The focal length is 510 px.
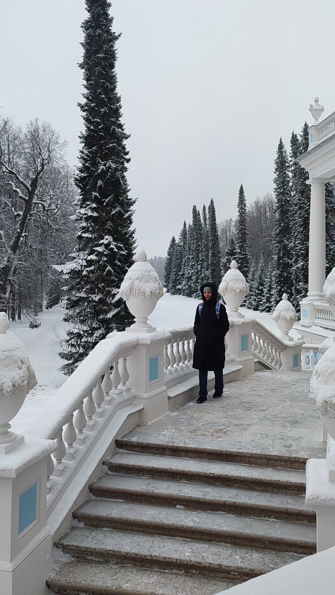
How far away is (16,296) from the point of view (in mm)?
30233

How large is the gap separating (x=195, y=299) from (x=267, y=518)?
183 ft

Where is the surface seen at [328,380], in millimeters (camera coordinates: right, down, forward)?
(1084, 553, 3453)

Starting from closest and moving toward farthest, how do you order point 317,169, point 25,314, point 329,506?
point 329,506 → point 317,169 → point 25,314

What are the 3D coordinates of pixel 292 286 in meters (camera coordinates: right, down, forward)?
(9.58, -0.88, 38.68)

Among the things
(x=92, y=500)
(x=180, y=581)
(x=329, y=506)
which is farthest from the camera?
(x=92, y=500)

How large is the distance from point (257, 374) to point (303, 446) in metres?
4.66

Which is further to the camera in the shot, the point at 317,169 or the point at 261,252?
the point at 261,252

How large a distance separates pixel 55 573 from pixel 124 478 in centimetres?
128

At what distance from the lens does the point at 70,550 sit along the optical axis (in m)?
4.36

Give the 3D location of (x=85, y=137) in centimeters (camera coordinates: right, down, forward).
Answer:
(-350, -680, 2124)

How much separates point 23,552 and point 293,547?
82.1 inches

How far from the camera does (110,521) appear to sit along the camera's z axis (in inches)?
183

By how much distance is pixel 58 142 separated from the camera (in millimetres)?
31203

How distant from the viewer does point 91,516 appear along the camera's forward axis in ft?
15.3

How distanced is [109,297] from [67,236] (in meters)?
12.2

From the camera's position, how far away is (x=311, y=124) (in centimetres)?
2292

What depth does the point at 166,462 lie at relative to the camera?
5.46m

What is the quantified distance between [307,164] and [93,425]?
20.3m

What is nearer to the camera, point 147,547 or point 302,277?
point 147,547

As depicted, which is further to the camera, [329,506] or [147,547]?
[147,547]

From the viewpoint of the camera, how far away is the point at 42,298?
37.9 m

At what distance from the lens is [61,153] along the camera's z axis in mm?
31182
